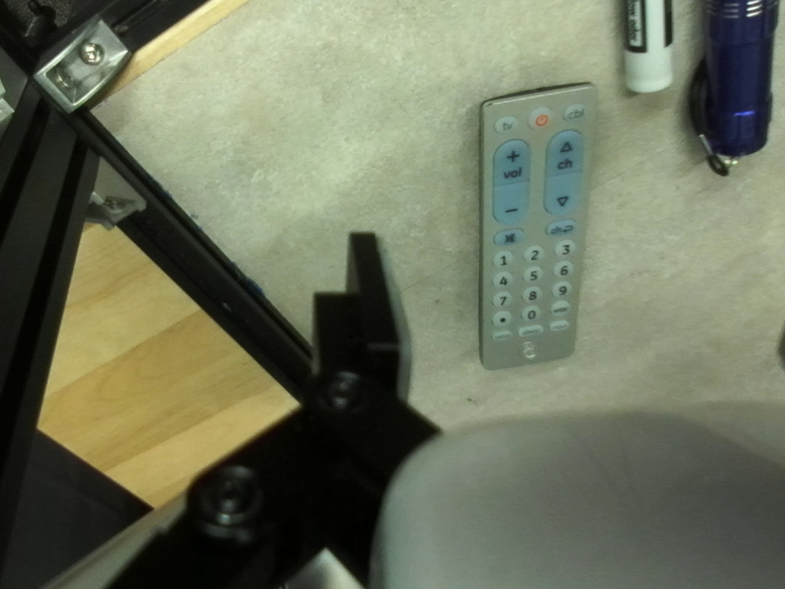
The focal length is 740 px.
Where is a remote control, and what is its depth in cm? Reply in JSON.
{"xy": [536, 121], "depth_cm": 30.8}
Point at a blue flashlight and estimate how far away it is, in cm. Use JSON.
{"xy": [730, 87], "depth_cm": 30.6}
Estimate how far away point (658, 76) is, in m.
0.302
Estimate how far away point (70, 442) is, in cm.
42.9
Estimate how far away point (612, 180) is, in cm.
35.5
